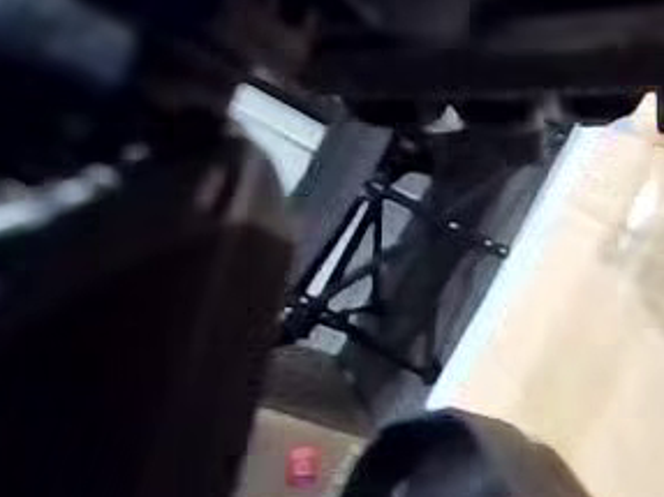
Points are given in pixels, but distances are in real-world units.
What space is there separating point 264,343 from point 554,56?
0.040 metres

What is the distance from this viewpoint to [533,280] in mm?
276

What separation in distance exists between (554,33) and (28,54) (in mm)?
43

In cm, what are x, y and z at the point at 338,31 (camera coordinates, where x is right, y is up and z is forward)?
(0.1, 2.0, 6.4)

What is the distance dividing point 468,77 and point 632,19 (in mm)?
17

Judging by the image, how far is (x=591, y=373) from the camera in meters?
0.219

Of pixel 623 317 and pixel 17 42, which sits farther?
pixel 623 317

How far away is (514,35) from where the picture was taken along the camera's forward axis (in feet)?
0.206

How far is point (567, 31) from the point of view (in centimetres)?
6.2

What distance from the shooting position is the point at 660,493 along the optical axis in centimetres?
17.2

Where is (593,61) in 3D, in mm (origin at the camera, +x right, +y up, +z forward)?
(26, 19, 66)

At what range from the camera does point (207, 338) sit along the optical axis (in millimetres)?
64

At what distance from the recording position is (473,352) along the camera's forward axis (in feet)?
1.046

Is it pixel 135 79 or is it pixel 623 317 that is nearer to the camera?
pixel 135 79

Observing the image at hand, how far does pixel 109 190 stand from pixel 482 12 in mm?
33

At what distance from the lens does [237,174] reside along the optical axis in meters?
0.064

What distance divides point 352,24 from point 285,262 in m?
0.023

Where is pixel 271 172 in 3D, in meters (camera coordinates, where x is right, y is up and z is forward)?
(-0.005, 0.007, 0.070)

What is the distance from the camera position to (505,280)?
1.063 ft

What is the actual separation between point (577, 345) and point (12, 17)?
0.210 metres
